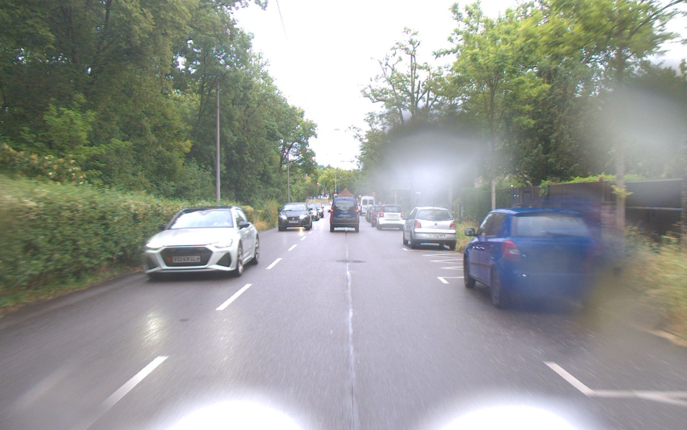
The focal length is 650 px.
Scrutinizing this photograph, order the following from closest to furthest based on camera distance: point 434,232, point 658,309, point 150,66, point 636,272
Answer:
1. point 658,309
2. point 636,272
3. point 434,232
4. point 150,66

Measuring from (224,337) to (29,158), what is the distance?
18.8 m

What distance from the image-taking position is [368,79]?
160 ft

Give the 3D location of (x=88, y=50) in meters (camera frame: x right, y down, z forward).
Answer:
(-11.54, -7.10, 29.46)

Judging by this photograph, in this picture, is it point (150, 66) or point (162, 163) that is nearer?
point (150, 66)

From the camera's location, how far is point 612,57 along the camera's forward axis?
1176cm

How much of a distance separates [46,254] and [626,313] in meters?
9.05

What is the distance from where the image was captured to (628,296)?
9.31m

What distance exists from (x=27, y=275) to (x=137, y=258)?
6.59 metres

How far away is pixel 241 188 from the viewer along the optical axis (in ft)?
223

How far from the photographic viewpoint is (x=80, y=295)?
37.6 ft

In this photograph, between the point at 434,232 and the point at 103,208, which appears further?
the point at 434,232

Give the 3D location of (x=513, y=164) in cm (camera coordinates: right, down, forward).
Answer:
(868, -245, 3269)

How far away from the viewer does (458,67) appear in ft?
69.4

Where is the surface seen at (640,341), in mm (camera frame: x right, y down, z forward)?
(3483, 1411, 7483)

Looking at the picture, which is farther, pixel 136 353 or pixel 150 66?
pixel 150 66

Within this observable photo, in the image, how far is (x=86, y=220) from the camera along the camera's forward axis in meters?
12.3

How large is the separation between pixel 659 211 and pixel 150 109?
33189 millimetres

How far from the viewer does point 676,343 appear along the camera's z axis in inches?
283

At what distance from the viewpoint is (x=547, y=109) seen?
97.1 feet

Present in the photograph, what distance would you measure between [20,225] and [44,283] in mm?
2051

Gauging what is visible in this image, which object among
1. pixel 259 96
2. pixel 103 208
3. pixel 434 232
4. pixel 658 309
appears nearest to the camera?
pixel 658 309

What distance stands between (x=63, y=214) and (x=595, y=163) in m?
24.5
